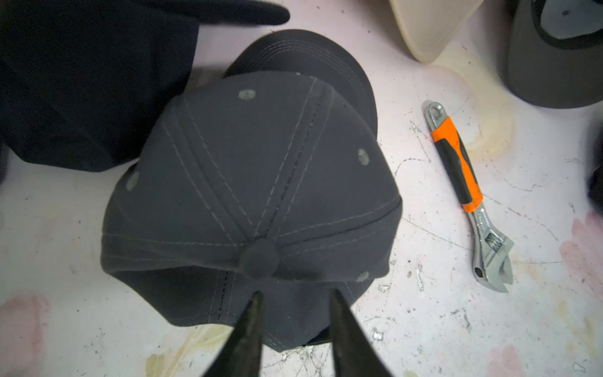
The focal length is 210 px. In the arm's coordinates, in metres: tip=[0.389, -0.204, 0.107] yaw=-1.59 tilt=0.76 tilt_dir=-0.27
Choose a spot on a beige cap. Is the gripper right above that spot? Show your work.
Beige cap: at (430, 21)
Spot straight below the gripper: (274, 274)
Gap right in the image ≈ 0.175 m
Gap up in the image ≈ 0.260 m
Image right, in the arm's axes = (cos(yaw), sin(yaw)) = (cos(-1.59), sin(-1.59)) = (-0.019, -1.000)
Image up, in the arm's axes = (-sin(yaw), cos(yaw)) = (1.000, -0.019)
Move = gap right × image right + gap up × image up = 0.175 × (-0.019, -1.000) + 0.260 × (1.000, -0.019) = (0.257, -0.180) m
New position = tip + move = (0.389, -0.204) + (0.257, -0.180) = (0.646, -0.384) m
Length of the move = √(0.257² + (-0.180)²) = 0.314 m
Lined up (within 0.02 m)? 0.314 ≥ 0.02, so no
